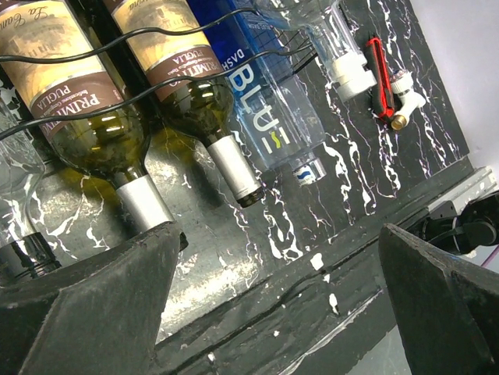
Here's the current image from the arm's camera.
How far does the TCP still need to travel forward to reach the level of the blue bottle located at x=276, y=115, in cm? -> 19.8
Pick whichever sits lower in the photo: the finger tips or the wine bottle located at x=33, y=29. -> the finger tips
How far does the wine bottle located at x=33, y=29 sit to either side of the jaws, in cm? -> left by 17.0
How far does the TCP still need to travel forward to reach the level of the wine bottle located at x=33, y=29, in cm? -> 15.0
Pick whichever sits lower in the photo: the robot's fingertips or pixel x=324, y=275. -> pixel x=324, y=275
